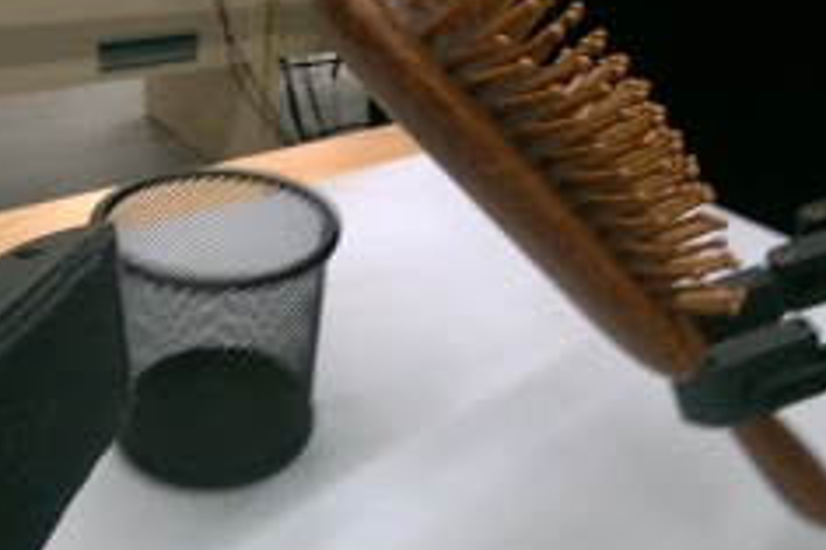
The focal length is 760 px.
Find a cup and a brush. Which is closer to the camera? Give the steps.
Cup: pixel (222, 324), depth ≈ 25.8 cm
Brush: pixel (540, 155), depth ≈ 16.4 cm
Compare the depths: 16.4 < 25.8
Answer: brush
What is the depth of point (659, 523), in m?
0.301
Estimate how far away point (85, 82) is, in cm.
147.7
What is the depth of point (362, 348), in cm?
37.9
